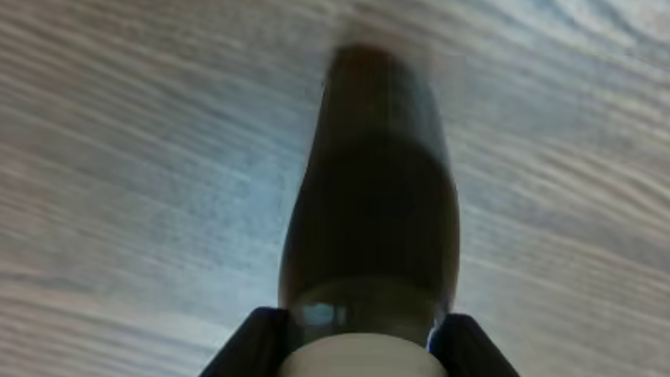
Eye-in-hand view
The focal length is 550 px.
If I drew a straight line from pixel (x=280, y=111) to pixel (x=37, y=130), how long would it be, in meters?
Roughly 0.077 m.
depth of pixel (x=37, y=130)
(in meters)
Somewhere near 0.172 m.
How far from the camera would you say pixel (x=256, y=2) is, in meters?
Maybe 0.146 m.
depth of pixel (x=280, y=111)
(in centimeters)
The camera is 16.3 cm from pixel (x=280, y=111).
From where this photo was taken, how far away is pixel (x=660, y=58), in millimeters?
Roughly 145 mm.
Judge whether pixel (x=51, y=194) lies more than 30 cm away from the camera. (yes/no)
no
